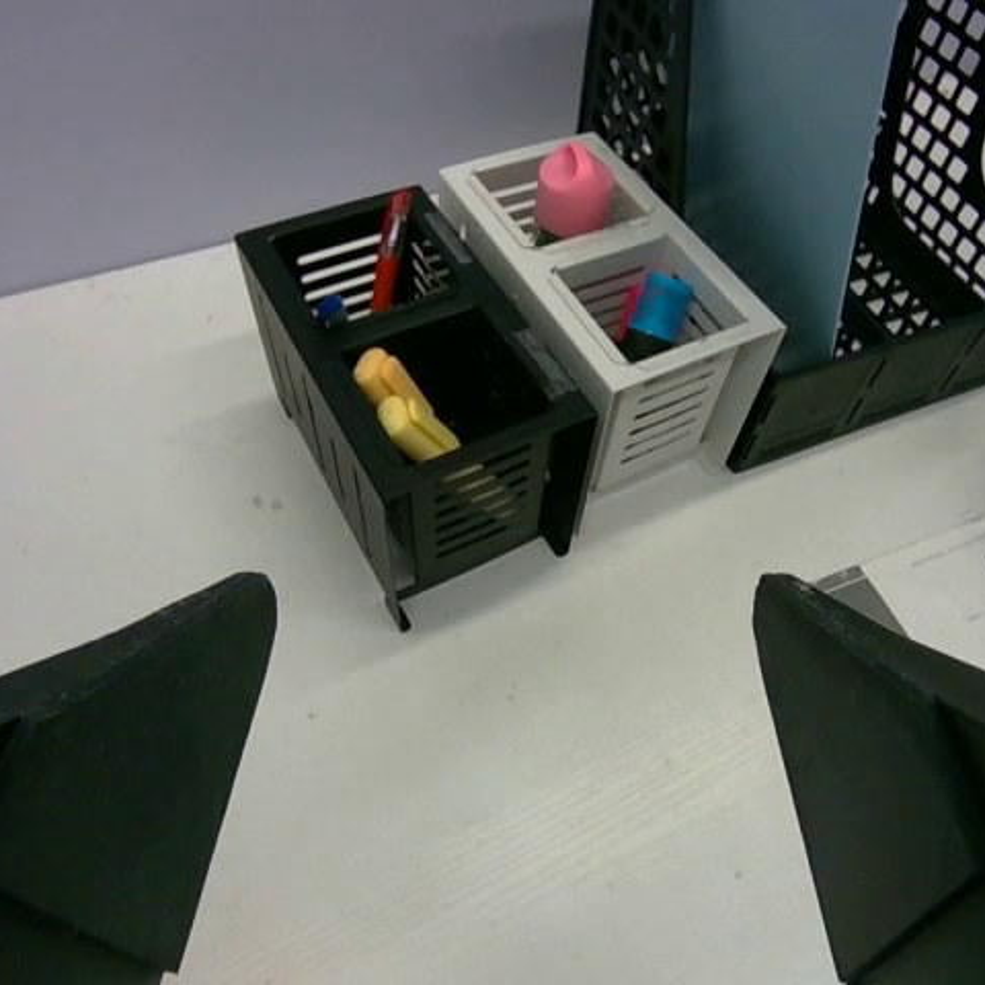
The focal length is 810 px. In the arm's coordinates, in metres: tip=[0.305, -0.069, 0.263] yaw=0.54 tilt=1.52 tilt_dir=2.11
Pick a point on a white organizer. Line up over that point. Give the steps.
White organizer: pixel (686, 399)
Spot straight below the gripper: (488, 885)
Error right in the image ~ 0.095 m
Error up in the image ~ 0.225 m
Image right, in the arm's axes = (cos(yaw), sin(yaw)) = (cos(0.54), sin(0.54)) = (0.858, 0.514)
Image up, in the arm's axes = (-sin(yaw), cos(yaw)) = (-0.514, 0.858)
Move = error right * image right + error up * image up = 0.095 * (0.858, 0.514) + 0.225 * (-0.514, 0.858) = (-0.034, 0.242) m
Target = tip + move = (0.305, -0.069) + (-0.034, 0.242) = (0.271, 0.173) m
Length of the move = sqrt((-0.034)**2 + 0.242**2) = 0.244 m
Already lined up (within 0.02 m)? 0.244 >= 0.02, so no
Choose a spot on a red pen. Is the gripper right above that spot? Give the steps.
Red pen: pixel (399, 210)
Spot straight below the gripper: (488, 885)
Error right in the image ~ -0.063 m
Error up in the image ~ 0.302 m
Image right, in the arm's axes = (cos(yaw), sin(yaw)) = (cos(0.54), sin(0.54)) = (0.858, 0.514)
Image up, in the arm's axes = (-sin(yaw), cos(yaw)) = (-0.514, 0.858)
Move = error right * image right + error up * image up = -0.063 * (0.858, 0.514) + 0.302 * (-0.514, 0.858) = (-0.209, 0.227) m
Target = tip + move = (0.305, -0.069) + (-0.209, 0.227) = (0.096, 0.158) m
Length of the move = sqrt((-0.209)**2 + 0.227**2) = 0.309 m
Lined up (within 0.02 m)? 0.309 >= 0.02, so no
